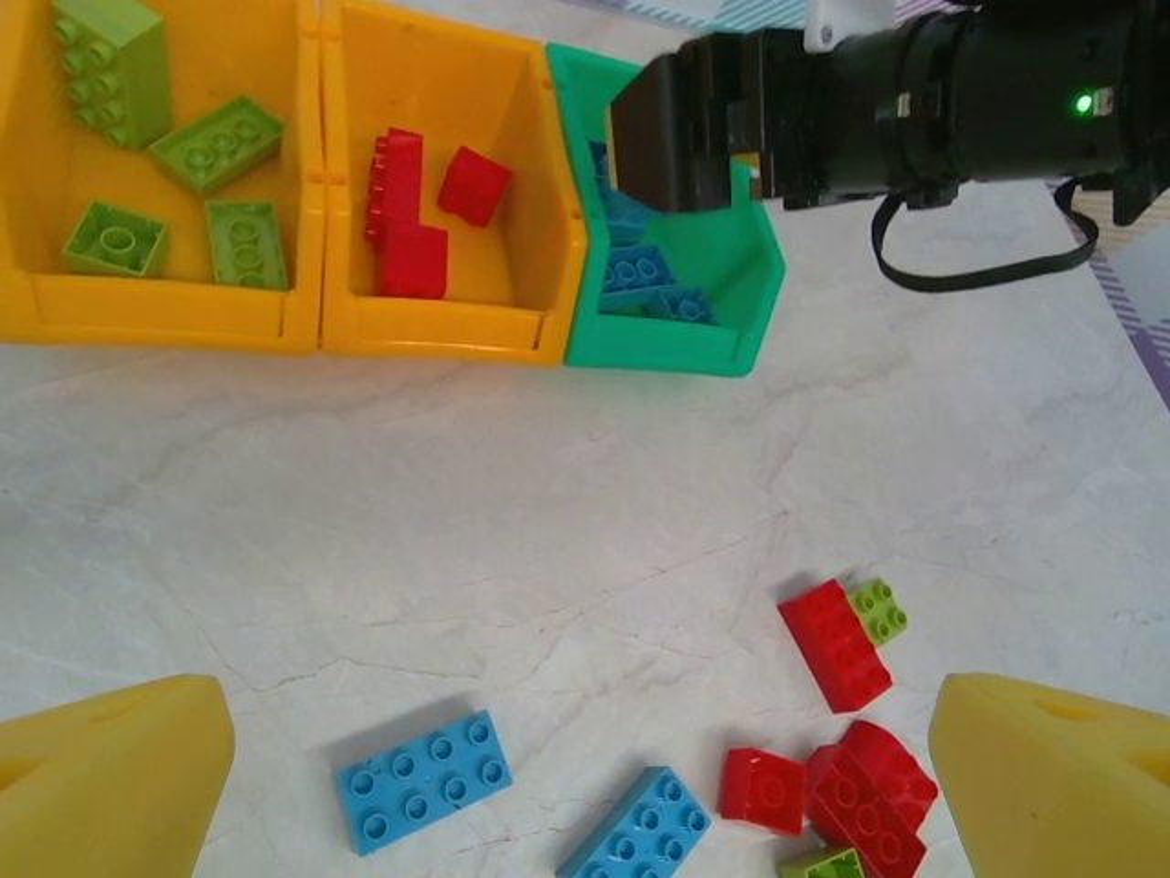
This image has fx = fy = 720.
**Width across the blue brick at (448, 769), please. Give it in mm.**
Somewhere near 31 millimeters.

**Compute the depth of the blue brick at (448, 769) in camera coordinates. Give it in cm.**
Depth: 28.4 centimeters.

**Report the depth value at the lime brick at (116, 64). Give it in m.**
0.314 meters, roughly.

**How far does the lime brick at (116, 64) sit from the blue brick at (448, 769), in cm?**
~33.5 centimeters

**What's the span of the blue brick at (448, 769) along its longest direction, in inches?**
2.5 inches.

